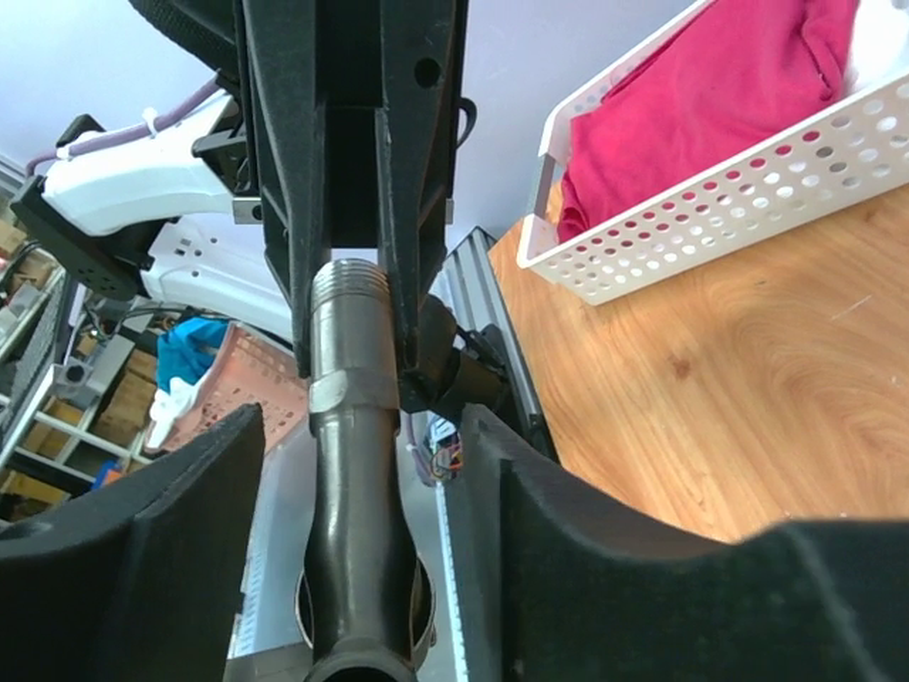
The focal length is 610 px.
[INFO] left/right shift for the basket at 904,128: right by 28.3 cm
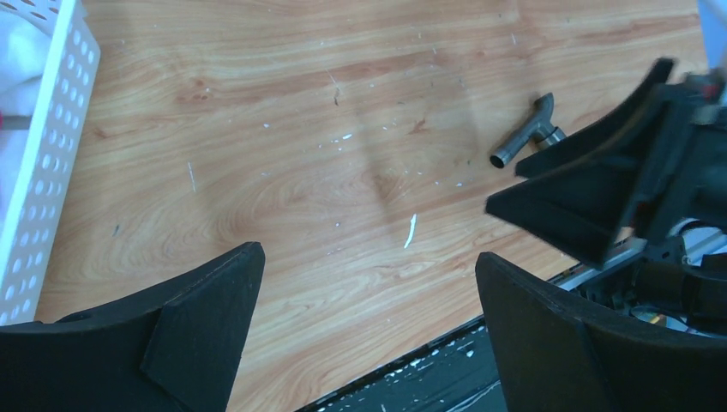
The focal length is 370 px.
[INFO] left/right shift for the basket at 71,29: left by 16.9 cm
